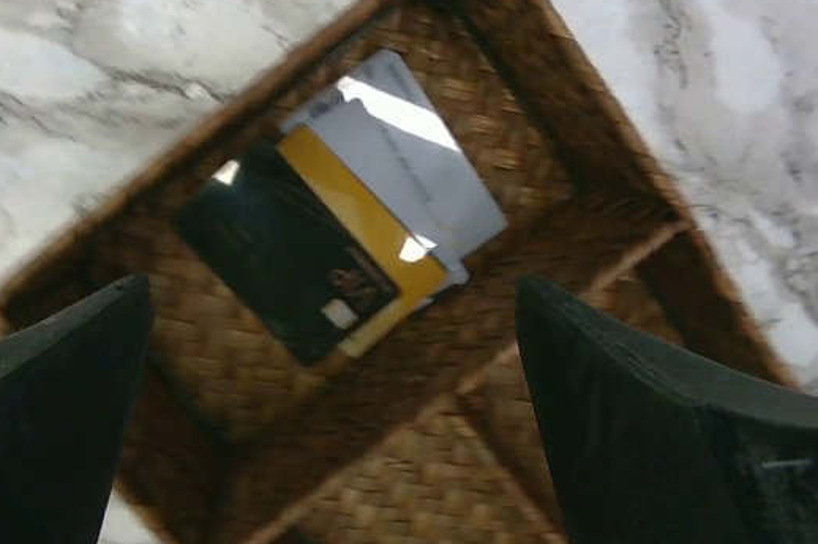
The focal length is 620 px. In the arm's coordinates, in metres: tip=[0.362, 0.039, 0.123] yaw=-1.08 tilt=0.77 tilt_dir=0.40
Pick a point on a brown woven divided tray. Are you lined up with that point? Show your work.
Brown woven divided tray: at (405, 505)
Going straight down, the gripper lands at: (320, 233)
Gap right in the picture ≈ 0.035 m
Gap up in the picture ≈ -0.124 m
Picture right, in the arm's axes = (cos(yaw), sin(yaw)) = (cos(-1.08), sin(-1.08)) = (0.471, -0.882)
Picture up, in the arm's axes = (-sin(yaw), cos(yaw)) = (0.882, 0.471)
Move = gap right · picture right + gap up · picture up = 0.035 · (0.471, -0.882) + (-0.124) · (0.882, 0.471) = (-0.093, -0.089) m
Goal = tip + move = (0.362, 0.039) + (-0.093, -0.089) = (0.269, -0.050) m
Distance to move = √((-0.093)² + (-0.089)²) = 0.129 m
Lined up (within 0.02 m)? 0.129 ≥ 0.02, so no
